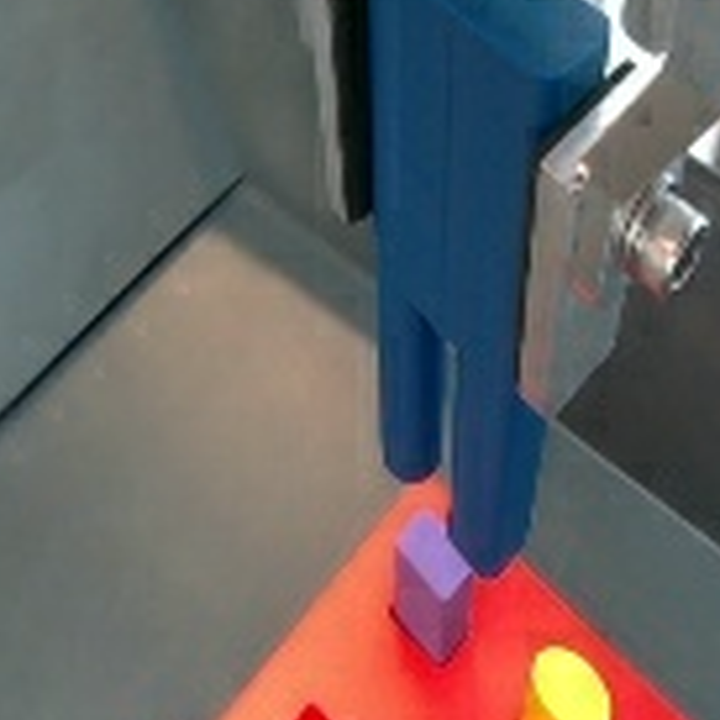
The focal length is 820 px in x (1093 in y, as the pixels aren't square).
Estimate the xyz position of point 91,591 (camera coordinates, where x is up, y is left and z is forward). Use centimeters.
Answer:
(-9.8, 15.0, 46.9)

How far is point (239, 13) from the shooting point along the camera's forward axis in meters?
0.56

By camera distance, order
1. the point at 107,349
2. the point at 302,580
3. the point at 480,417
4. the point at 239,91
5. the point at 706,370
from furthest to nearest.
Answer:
1. the point at 239,91
2. the point at 107,349
3. the point at 302,580
4. the point at 706,370
5. the point at 480,417

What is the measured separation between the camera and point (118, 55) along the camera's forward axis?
0.58m

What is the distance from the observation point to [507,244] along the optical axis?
0.13 m

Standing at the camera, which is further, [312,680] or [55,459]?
[55,459]

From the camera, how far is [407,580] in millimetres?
367

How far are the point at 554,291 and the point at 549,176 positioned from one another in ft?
0.05

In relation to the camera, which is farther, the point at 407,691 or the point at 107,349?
the point at 107,349

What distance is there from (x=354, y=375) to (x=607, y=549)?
179 millimetres

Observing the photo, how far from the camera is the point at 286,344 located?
552 millimetres

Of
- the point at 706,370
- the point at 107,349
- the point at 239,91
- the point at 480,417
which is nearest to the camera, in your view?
the point at 480,417

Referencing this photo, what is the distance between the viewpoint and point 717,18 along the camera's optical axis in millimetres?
95

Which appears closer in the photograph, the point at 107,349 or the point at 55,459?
the point at 55,459

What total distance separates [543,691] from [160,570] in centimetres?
24.1

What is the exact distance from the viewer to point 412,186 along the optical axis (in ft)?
0.47

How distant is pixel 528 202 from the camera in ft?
0.40

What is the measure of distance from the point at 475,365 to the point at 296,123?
0.43 meters

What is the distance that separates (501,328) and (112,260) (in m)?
0.47

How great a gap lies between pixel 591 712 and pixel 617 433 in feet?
0.64

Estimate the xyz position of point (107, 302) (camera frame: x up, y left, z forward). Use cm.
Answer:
(2.8, 16.8, 56.9)

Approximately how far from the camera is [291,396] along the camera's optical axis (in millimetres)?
530

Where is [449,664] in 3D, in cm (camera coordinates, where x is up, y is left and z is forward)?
(-10.9, -4.3, 38.5)
